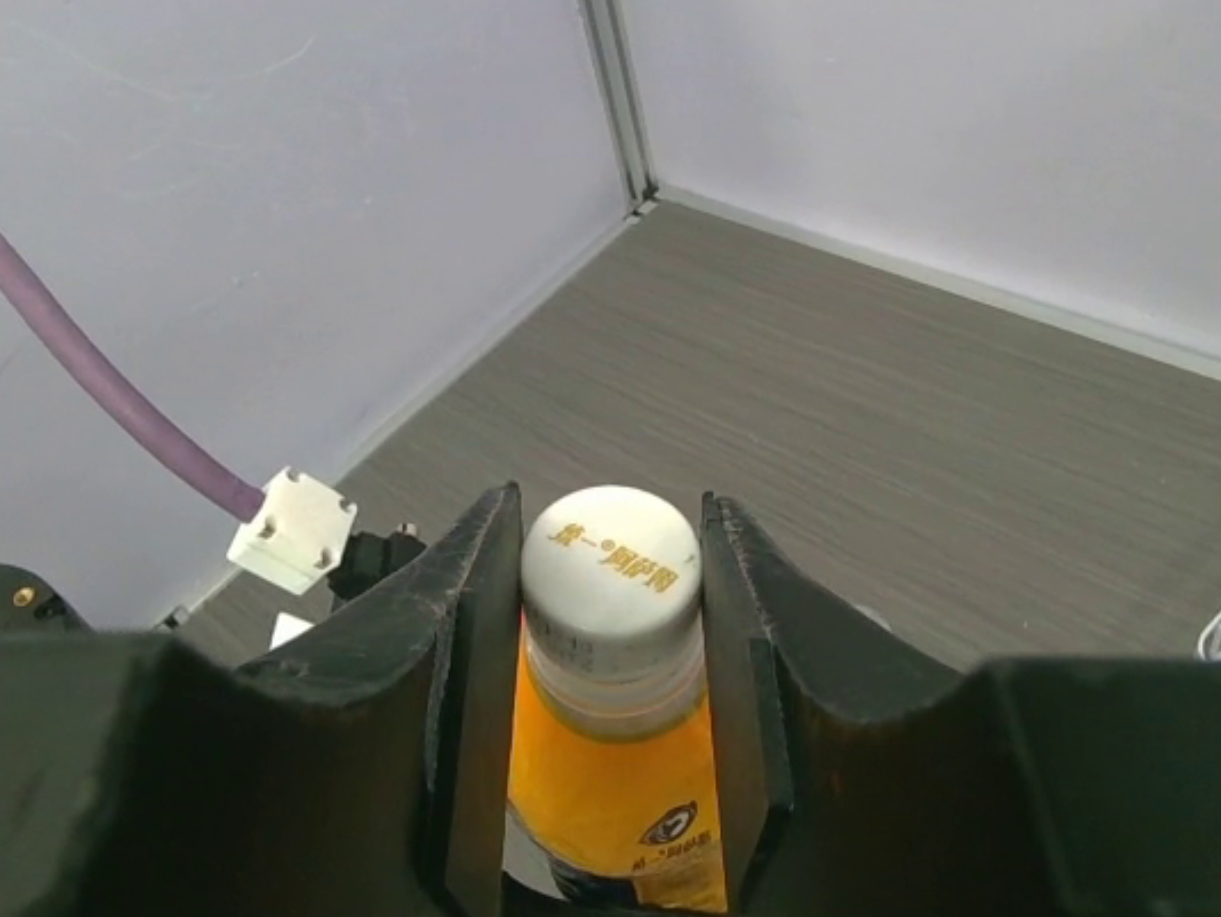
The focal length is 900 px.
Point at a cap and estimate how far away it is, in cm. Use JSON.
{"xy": [611, 552], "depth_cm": 13.9}
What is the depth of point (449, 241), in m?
0.85
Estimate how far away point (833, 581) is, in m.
0.61
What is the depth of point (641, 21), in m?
0.87
